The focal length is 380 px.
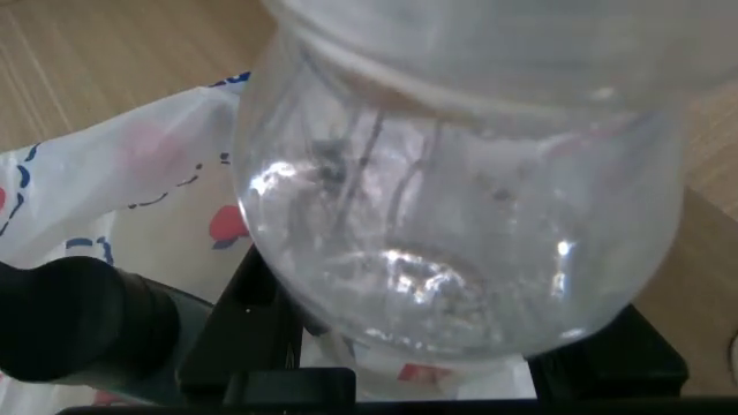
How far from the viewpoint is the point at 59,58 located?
0.849ft

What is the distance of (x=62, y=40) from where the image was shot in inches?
10.48

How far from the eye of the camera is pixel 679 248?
0.218 meters

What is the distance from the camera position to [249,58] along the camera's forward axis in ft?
0.896

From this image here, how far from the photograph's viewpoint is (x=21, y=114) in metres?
0.236

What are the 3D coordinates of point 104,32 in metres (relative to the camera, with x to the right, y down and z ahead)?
(-0.190, -0.127, 0.272)

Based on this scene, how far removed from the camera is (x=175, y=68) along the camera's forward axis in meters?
0.261

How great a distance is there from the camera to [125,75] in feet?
0.835

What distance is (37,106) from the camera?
239 mm
